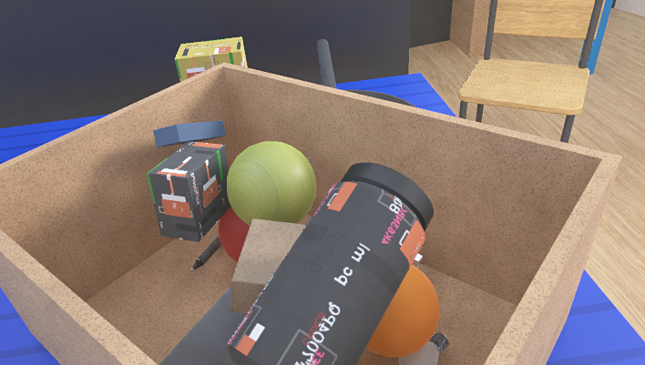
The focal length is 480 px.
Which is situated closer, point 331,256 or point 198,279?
point 331,256

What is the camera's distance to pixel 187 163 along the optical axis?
1.346 ft

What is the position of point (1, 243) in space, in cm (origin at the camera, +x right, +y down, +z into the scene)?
(-20.7, 3.9, 29.9)

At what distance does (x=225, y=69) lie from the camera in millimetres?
533

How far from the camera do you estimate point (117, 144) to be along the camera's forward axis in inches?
17.96

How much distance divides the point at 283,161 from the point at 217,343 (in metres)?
0.154

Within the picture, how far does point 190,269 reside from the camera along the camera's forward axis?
506 mm

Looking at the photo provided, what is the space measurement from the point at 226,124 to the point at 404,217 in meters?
0.340

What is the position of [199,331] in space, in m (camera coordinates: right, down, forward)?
(-0.090, 0.109, 0.343)

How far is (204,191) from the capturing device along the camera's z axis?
16.37 inches

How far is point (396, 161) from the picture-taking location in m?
0.443

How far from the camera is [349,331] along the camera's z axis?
0.822ft

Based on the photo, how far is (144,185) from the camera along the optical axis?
0.494 meters

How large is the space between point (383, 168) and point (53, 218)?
316mm

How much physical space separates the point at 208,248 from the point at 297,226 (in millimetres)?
177

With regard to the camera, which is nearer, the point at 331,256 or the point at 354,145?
the point at 331,256

